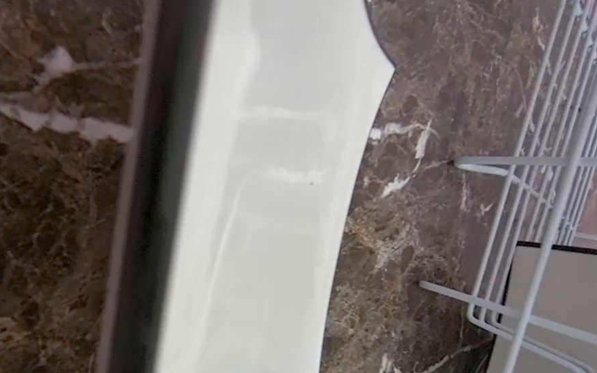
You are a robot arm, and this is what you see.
Query: Which is farther out, pixel <395, 100> or pixel <479, 69>?
Result: pixel <479, 69>
Query: How far apart are pixel <425, 95> and pixel <387, 171> in real space, point to point, in centimeters? No need to be exact. Leave out the unit.
Result: 5
Query: What's the camera depth reading for pixel <36, 304>, in centimeters? No need to be exact. Leave out the unit.
Result: 11
Query: Does pixel <341, 249> appear closer to the camera than pixel <425, 95> in this picture?
Result: yes
Query: How far is pixel <359, 354> from me, looking through this camera, in centimeters? No need to be exact. Leave out the unit.
Result: 29
Query: Let me know the depth of pixel <387, 171>. Use centimeters. No need to be exact. Leave out the unit.
Result: 28
